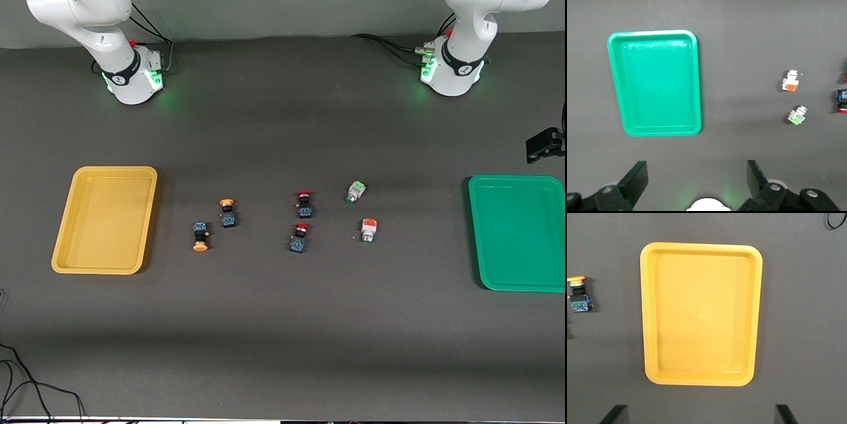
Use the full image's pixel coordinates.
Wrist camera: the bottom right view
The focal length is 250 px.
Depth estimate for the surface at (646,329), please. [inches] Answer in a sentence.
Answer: In camera coordinates, the surface at (646,329) has a depth of 23.1 in.
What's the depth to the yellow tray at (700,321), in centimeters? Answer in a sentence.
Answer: The yellow tray at (700,321) lies at roughly 60.6 cm from the camera.
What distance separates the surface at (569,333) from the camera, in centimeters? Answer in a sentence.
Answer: The surface at (569,333) appears at a camera distance of 62.2 cm.
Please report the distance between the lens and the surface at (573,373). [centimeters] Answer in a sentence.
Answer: The z-distance from the camera to the surface at (573,373) is 64.7 cm.
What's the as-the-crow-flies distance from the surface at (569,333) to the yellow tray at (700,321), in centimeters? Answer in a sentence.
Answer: A straight line from the surface at (569,333) to the yellow tray at (700,321) would be 32.8 cm long.
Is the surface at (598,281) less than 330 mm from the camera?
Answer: no
